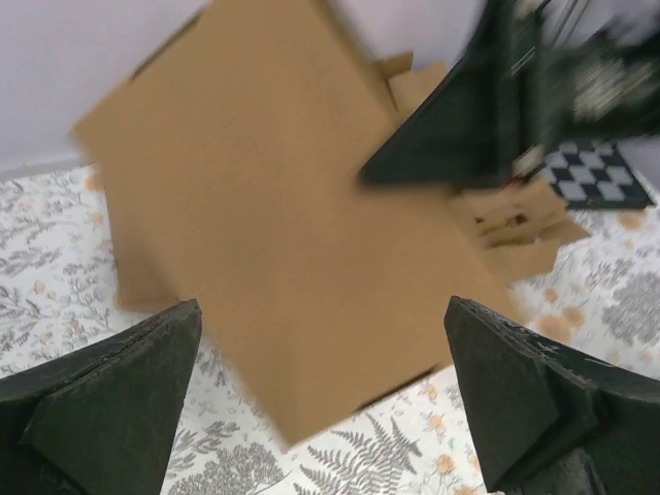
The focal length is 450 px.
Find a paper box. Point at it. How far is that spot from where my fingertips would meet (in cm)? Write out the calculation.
Where the fingertips would meet: at (322, 308), depth ≈ 14.9 cm
Paper box: at (322, 265), depth ≈ 27.8 cm
Forward = object depth - fingertip depth = 27.8 - 14.9 = 12.9 cm
Right of the fingertips ≈ -0.2 cm
Down from the fingertips ≈ -1.0 cm
Straight-line distance = √(forward² + right² + down²) = √(12.9² + (-0.2)² + (-1.0)²) = 12.9 cm
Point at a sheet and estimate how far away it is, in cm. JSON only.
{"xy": [3, 288], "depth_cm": 51.6}
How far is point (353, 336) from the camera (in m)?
0.281
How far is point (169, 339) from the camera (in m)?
0.119
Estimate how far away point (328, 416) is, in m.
0.293
